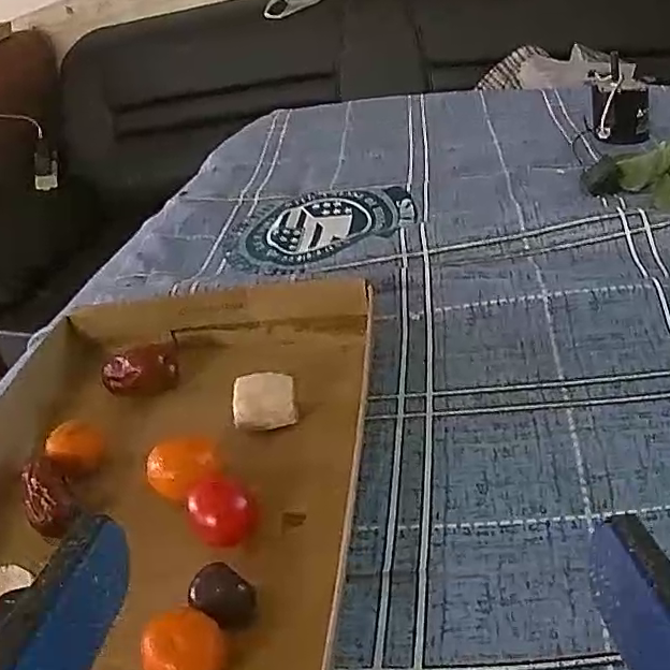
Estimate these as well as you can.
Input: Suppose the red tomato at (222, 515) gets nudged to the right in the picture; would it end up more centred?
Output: Yes.
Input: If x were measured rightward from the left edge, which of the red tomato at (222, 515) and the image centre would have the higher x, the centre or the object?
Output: The centre.
